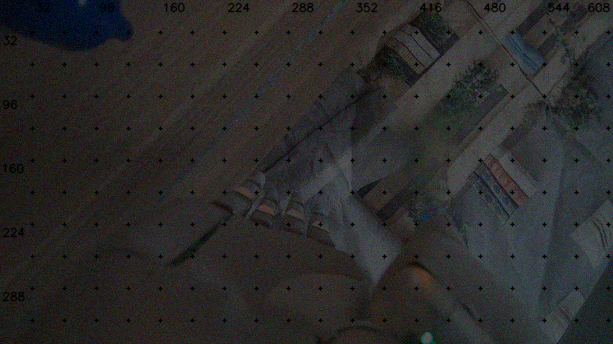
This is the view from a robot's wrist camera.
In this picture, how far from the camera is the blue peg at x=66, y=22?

about 3.4in

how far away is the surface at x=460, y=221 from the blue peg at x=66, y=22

about 25.4in

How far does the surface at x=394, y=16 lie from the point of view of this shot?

about 22.2in

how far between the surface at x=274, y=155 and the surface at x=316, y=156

about 4.0in

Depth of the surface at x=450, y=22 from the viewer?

about 22.3in

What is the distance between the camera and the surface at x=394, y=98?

about 20.8in

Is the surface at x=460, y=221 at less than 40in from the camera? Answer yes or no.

yes

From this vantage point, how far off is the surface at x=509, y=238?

about 20.9in

